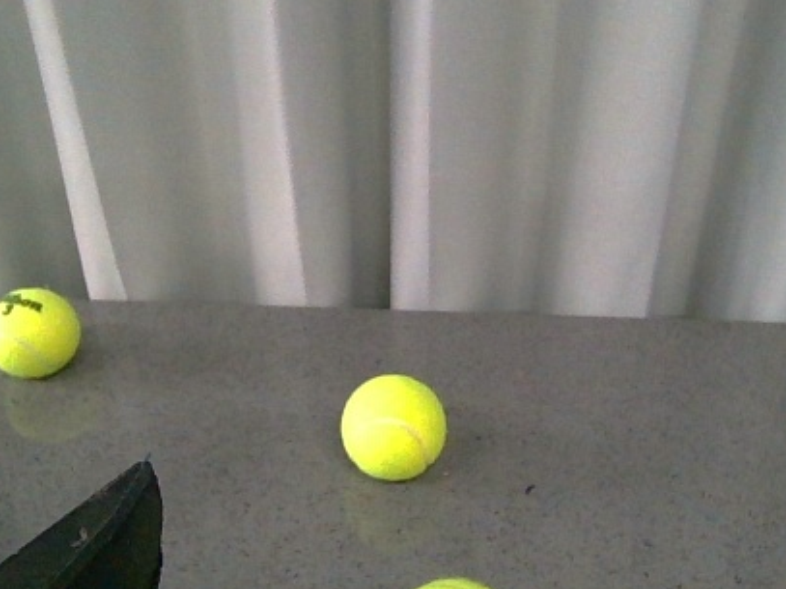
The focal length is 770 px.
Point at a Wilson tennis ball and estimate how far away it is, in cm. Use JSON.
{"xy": [29, 327], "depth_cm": 57.5}
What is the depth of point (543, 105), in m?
0.631
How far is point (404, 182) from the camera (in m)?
0.650
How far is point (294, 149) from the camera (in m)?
0.627
